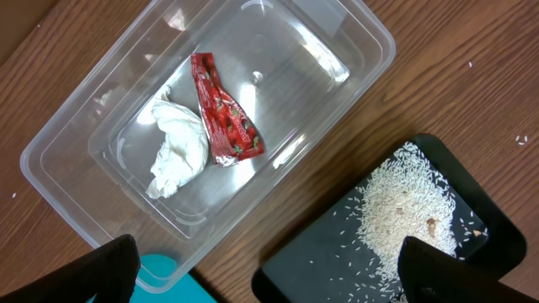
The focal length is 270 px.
Question: Relative to my gripper, is the red foil wrapper at (237, 144) on the left or the right?
Answer: Left.

Question: What lateral correction lines the TCP up with the black tray at (298, 278)?
Answer: 4.0 centimetres right.

Question: Guess how far the red foil wrapper at (237, 144) is from the lens.
Answer: Roughly 31.3 centimetres.

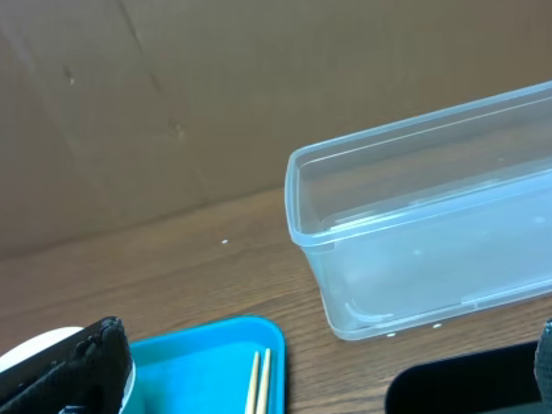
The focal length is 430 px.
Question: Relative to my gripper, is the wooden chopstick at (253, 372) on the left or the right?
Answer: Left.

Question: Guess how far the wooden chopstick at (253, 372) is from the lens.
Answer: Roughly 32.9 centimetres.

